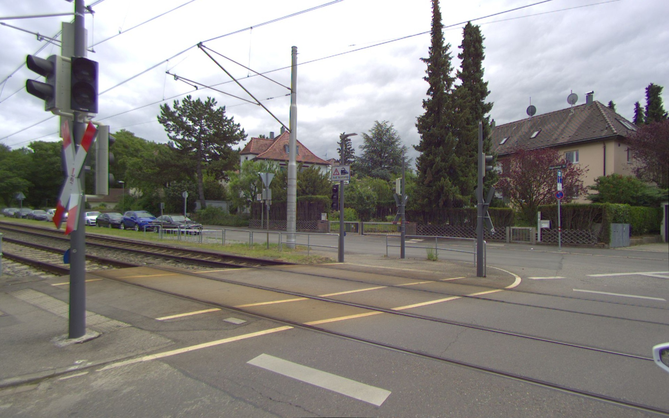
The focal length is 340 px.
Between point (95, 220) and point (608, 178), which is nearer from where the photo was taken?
point (608, 178)

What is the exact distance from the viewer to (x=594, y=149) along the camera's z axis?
27.7 meters

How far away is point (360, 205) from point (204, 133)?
2146 cm

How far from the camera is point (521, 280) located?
800 centimetres

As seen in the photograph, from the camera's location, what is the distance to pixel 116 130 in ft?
227

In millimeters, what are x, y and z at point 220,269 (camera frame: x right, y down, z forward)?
(-2858, 1379, 8433)

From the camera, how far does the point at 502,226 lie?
20.7m

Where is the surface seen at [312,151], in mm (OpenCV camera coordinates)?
(-3064, -7220, 43136)

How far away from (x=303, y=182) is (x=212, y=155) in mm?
17666

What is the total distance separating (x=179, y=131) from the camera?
4105 centimetres

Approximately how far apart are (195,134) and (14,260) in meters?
35.3

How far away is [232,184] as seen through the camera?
111 feet

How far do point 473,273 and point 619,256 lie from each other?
9932mm

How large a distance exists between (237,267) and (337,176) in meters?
4.49

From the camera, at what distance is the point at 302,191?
3125 centimetres

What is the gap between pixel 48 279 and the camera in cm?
703

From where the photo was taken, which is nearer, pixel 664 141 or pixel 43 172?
pixel 664 141

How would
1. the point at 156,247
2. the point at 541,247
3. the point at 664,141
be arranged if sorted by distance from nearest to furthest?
1. the point at 156,247
2. the point at 541,247
3. the point at 664,141

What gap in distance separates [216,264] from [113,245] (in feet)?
21.4

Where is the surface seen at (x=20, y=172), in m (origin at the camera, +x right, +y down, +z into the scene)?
(-61.21, -7.27, 66.32)

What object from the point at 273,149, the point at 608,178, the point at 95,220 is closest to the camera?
the point at 608,178

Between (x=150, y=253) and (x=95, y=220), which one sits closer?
(x=150, y=253)

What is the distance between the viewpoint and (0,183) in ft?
207
